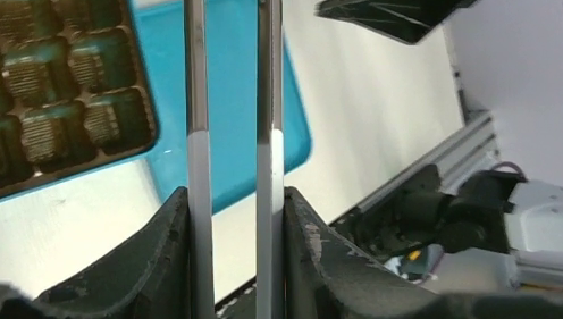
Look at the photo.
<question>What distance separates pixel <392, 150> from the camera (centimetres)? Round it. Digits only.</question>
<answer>65</answer>
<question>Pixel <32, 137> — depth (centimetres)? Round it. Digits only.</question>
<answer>30</answer>
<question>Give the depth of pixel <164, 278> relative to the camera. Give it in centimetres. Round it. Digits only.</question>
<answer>8</answer>
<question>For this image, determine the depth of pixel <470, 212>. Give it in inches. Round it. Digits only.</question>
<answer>22</answer>
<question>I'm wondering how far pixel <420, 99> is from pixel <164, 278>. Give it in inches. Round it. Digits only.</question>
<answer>26</answer>
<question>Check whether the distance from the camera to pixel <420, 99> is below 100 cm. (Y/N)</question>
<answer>Y.</answer>
